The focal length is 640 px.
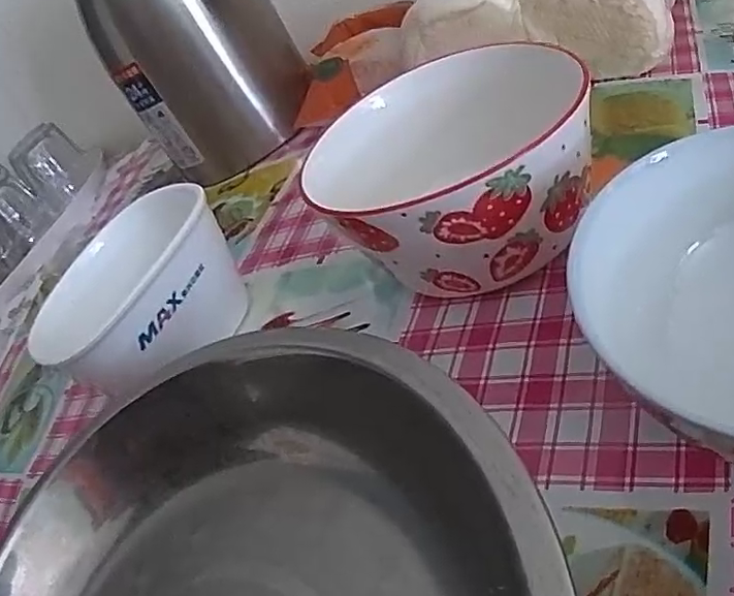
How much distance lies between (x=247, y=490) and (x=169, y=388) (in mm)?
43

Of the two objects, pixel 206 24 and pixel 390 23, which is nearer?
pixel 206 24

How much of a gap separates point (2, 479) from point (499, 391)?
1.086ft

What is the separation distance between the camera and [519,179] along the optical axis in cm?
19.2

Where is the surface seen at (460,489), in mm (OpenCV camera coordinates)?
(20, 42, 133)

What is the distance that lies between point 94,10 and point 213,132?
137mm

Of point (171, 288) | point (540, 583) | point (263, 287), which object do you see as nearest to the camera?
point (540, 583)

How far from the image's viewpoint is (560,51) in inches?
8.97

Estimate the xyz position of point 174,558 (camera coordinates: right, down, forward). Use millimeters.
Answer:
(-69, 82, 196)

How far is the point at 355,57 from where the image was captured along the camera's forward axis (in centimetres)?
39.8

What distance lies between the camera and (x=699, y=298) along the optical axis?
0.519 feet

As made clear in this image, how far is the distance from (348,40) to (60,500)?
1.127ft

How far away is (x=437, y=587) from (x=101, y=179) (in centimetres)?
67.1

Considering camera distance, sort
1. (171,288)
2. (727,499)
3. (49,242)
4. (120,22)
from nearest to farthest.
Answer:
(727,499), (171,288), (120,22), (49,242)

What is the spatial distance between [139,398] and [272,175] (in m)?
0.243

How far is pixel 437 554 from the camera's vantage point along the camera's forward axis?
0.142 metres

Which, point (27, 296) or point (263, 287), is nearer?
point (263, 287)

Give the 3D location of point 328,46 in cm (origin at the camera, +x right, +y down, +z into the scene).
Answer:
(-3.8, -19.3, 46.3)

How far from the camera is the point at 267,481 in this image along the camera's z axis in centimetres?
19.2

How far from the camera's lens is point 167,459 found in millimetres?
213

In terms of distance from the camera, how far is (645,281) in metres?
0.161

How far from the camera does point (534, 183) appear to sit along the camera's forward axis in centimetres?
19.5

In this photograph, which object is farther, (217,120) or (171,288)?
(217,120)
